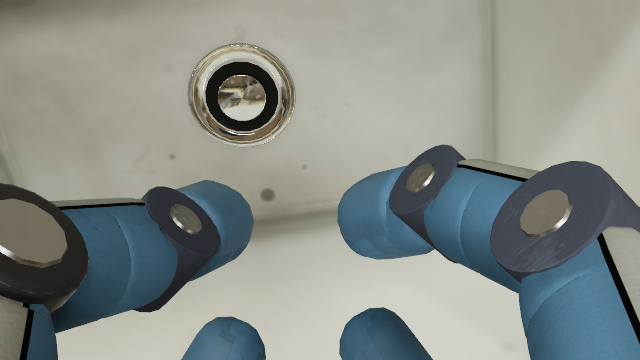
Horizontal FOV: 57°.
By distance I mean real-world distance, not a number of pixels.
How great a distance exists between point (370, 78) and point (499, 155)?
134mm

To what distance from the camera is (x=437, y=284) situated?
0.433 meters

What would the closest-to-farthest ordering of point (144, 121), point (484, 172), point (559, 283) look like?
1. point (559, 283)
2. point (484, 172)
3. point (144, 121)

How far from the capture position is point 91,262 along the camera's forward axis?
0.078 m

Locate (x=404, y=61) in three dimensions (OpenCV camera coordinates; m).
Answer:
(0.071, -0.099, 0.491)

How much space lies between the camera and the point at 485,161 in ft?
0.320

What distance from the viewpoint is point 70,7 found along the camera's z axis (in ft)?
1.512

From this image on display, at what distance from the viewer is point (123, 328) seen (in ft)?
1.440

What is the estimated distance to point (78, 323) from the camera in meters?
0.081

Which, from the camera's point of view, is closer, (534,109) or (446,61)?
(534,109)

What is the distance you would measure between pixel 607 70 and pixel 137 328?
1.178 ft

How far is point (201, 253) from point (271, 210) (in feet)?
1.466

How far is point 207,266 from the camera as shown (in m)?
0.109

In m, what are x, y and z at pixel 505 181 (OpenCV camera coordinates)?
(0.028, 0.000, 0.087)

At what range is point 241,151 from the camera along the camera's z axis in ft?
1.701

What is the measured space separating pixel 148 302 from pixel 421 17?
425mm

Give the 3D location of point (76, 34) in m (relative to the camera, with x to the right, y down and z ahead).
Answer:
(-0.195, -0.117, 0.470)

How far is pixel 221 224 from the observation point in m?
0.111

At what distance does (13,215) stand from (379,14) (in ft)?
1.427

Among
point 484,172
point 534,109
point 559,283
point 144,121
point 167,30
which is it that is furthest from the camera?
point 144,121

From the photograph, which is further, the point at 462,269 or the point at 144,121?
the point at 144,121

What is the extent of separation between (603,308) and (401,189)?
5.3 cm

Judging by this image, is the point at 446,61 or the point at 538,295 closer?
the point at 538,295
